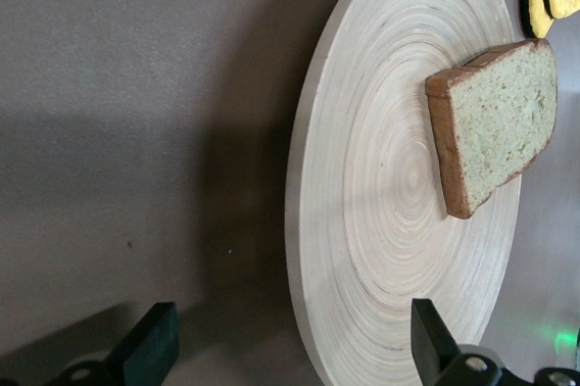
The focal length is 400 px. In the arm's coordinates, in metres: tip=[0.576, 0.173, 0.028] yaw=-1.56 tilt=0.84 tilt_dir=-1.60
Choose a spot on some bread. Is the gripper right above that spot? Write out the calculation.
Bread: pixel (491, 105)
Going straight down, the gripper lands at: (295, 308)
Gap right in the image ≈ 0.207 m
Gap up in the image ≈ 0.082 m
Image right, in the arm's axes = (cos(yaw), sin(yaw)) = (cos(-1.56), sin(-1.56)) = (0.011, -1.000)
Image up, in the arm's axes = (-sin(yaw), cos(yaw)) = (1.000, 0.011)
Move = gap right * image right + gap up * image up = 0.207 * (0.011, -1.000) + 0.082 * (1.000, 0.011) = (0.084, -0.206) m
Goal = tip + move = (0.576, 0.173) + (0.084, -0.206) = (0.660, -0.033) m
Length of the move = sqrt(0.084^2 + (-0.206)^2) = 0.222 m
Lined up (within 0.02 m)? 0.222 >= 0.02, so no
